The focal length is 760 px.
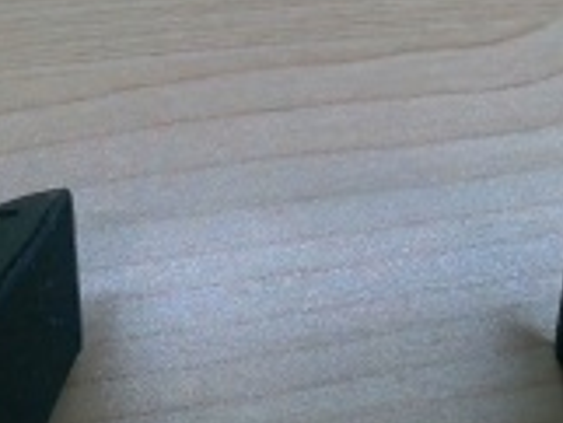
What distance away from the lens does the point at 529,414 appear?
0.106 metres

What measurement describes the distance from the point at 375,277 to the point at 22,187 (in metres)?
0.057

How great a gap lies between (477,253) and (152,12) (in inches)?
2.80

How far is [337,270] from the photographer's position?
11.5 cm

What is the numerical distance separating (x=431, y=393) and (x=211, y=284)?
3.5 cm

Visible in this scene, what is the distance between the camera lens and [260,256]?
0.115 metres

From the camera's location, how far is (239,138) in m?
0.125

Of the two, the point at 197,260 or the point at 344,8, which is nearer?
the point at 197,260

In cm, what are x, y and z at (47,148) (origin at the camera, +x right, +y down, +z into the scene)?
(-3.8, -1.0, 12.3)

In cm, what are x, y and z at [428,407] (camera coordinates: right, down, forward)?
(2.0, 2.7, 10.6)

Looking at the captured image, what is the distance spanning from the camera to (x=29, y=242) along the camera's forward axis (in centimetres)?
7.8

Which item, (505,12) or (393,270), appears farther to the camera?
(505,12)

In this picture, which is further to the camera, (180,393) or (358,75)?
(358,75)

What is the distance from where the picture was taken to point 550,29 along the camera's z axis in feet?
0.458

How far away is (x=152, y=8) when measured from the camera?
13.8cm

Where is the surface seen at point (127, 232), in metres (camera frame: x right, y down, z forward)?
(-0.024, 0.003, 0.116)

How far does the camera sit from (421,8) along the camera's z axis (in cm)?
14.0

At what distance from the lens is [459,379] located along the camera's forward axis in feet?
0.354

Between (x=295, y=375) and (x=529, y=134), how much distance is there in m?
0.057
